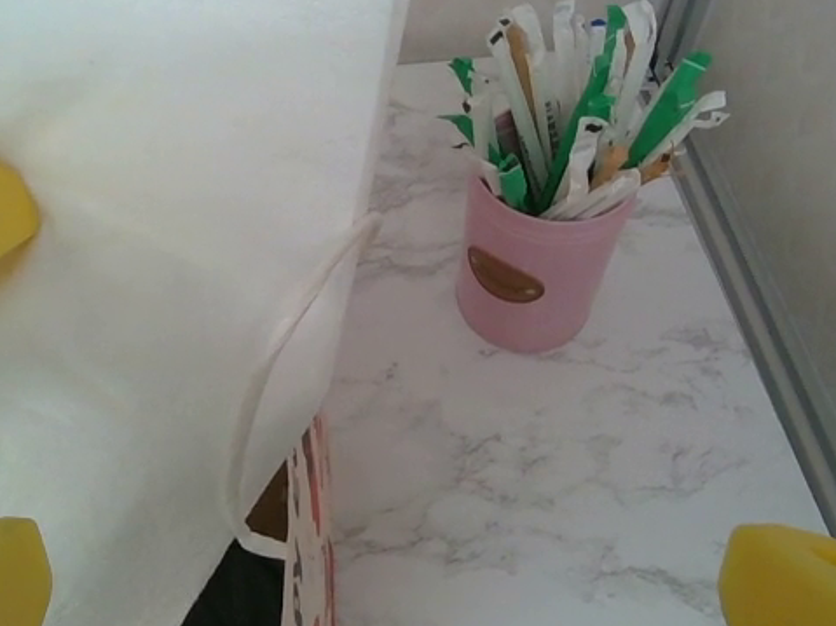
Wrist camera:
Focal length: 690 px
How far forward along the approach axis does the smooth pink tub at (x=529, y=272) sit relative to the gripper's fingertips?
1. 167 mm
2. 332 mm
2
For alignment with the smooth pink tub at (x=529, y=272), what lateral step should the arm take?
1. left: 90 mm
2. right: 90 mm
2
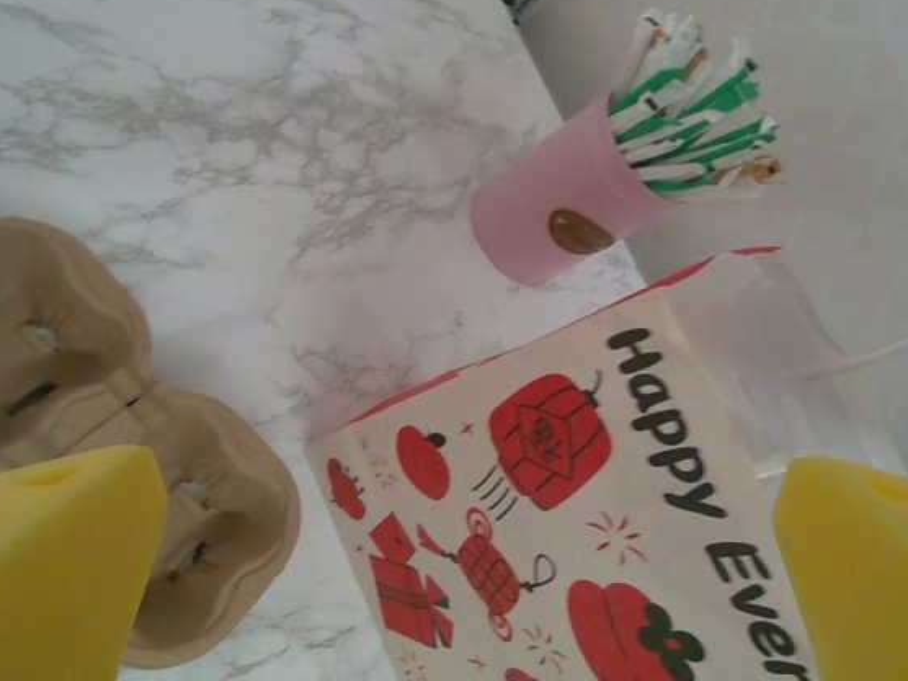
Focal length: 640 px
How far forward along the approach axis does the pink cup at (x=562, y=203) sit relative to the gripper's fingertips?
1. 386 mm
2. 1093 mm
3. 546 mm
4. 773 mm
1
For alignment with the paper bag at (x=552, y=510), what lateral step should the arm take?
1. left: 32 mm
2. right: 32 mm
2
